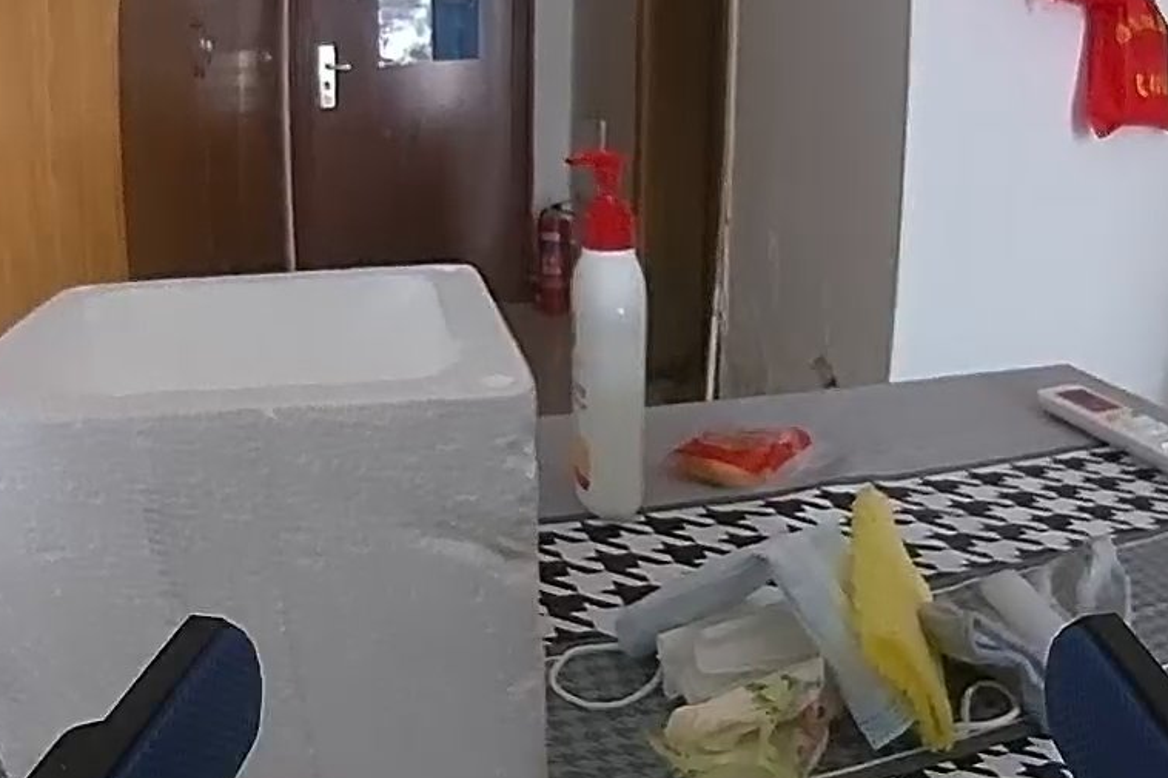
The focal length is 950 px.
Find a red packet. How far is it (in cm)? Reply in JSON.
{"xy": [746, 453], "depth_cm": 56.3}
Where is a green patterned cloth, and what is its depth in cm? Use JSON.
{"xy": [754, 740], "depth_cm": 29.2}
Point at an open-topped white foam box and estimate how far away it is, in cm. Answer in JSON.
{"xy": [228, 549], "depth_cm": 22.5}
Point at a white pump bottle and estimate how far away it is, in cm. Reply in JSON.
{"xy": [610, 382], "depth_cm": 50.0}
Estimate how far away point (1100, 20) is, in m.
1.511
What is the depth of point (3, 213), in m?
1.245
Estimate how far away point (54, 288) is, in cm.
130.1
